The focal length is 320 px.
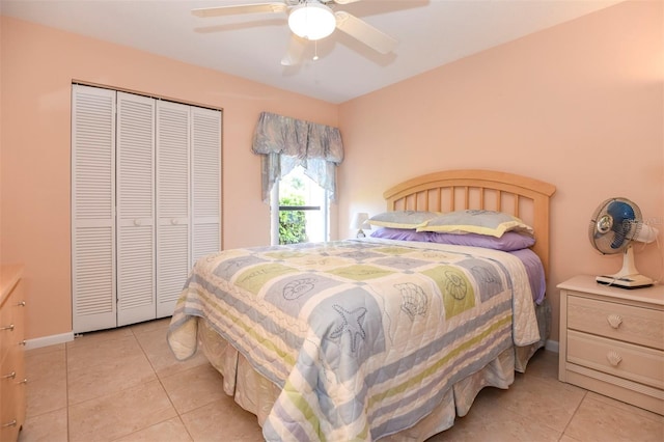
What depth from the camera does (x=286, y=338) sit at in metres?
1.23

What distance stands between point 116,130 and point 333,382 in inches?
114

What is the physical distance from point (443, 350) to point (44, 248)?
3.01 metres

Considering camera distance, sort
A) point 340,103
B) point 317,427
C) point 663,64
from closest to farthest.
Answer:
point 317,427
point 663,64
point 340,103

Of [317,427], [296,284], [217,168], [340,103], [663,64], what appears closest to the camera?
[317,427]

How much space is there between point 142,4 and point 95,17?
1.52 feet

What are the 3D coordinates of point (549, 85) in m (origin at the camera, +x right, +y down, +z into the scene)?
(1.71, -1.07, 2.49)

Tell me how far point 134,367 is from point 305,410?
5.71 feet

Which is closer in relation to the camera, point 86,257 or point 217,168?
point 86,257

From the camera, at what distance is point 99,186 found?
2.72m

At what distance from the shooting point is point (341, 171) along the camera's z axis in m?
4.37

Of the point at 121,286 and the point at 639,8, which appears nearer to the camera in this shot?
the point at 639,8

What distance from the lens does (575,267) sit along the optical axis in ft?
7.81

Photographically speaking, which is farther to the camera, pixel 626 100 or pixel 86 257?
pixel 86 257

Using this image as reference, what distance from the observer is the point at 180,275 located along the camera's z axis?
3.19 metres

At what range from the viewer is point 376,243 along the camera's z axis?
2.83m

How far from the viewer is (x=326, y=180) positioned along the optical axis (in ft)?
13.9

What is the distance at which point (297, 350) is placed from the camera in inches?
46.2

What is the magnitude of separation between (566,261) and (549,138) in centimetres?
97

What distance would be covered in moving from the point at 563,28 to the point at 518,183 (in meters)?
1.20

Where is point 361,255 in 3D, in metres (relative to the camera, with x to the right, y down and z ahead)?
(0.20, 0.23, 2.12)

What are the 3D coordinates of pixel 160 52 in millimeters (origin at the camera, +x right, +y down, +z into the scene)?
(-1589, -1560, 2926)

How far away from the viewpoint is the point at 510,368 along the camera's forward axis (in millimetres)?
1899
